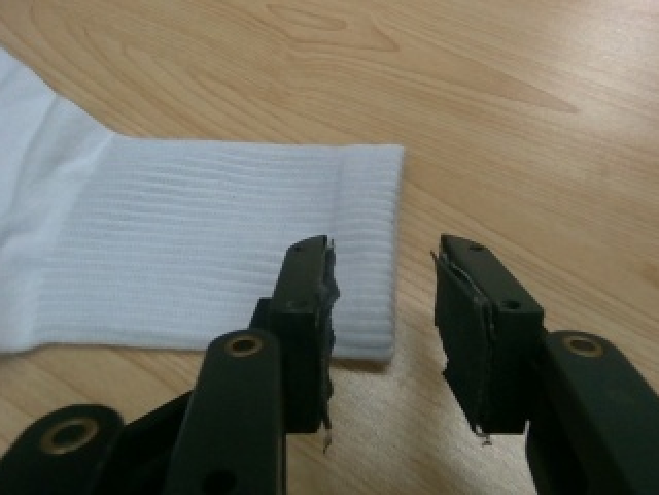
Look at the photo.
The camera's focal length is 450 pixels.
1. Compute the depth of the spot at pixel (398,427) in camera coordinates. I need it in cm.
Maybe 11.6 cm.
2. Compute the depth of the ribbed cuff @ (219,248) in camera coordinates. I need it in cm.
Maybe 14.1 cm.
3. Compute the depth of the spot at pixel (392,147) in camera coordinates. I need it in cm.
Maybe 15.4 cm.
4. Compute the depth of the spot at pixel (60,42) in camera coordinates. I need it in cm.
Maybe 18.9 cm.
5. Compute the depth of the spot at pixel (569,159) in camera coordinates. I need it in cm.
Maybe 15.0 cm.
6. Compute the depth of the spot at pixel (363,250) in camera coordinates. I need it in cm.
Maybe 13.8 cm.
